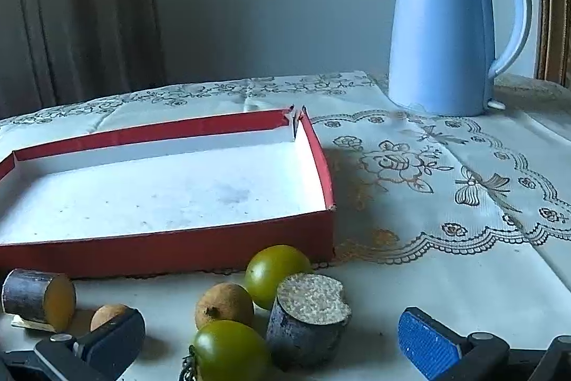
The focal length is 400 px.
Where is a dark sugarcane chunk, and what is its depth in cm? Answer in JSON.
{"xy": [309, 315], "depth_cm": 16.0}
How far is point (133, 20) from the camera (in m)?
1.177
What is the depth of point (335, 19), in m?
1.077
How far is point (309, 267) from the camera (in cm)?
19.6
